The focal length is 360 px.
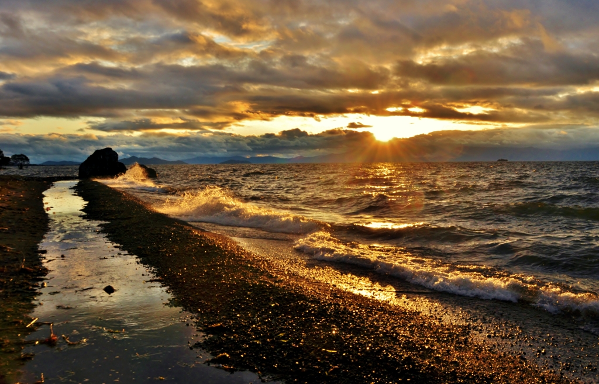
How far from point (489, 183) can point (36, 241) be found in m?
44.0

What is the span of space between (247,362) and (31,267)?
7.97 meters

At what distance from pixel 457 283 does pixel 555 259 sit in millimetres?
5161

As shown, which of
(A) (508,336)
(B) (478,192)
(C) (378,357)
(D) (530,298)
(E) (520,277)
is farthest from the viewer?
(B) (478,192)

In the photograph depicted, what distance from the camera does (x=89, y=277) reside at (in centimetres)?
959

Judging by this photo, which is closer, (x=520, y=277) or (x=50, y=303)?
(x=50, y=303)

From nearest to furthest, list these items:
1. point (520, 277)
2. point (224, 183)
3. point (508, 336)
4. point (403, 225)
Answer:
point (508, 336) → point (520, 277) → point (403, 225) → point (224, 183)

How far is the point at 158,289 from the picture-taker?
28.9 ft

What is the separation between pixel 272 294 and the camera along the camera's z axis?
8609mm

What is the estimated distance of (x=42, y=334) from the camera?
635 cm

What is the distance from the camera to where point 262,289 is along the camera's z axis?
29.3 ft

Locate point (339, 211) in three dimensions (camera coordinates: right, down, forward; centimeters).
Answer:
(295, 142, 2691)

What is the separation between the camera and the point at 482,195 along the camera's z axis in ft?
105

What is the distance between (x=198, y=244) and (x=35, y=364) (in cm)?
845

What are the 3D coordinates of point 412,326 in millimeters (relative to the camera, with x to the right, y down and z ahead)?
(2254, 2694, 7305)

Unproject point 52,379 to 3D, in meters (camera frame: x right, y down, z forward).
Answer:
(-3.40, 2.58, 5.03)

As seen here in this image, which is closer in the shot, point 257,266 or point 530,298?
point 530,298

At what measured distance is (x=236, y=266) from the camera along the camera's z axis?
10.9 m

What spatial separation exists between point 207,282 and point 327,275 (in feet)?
11.7

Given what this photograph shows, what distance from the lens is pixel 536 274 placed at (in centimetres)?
1130

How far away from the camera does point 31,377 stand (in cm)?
505

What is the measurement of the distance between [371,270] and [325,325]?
4.95 meters

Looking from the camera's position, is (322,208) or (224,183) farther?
(224,183)
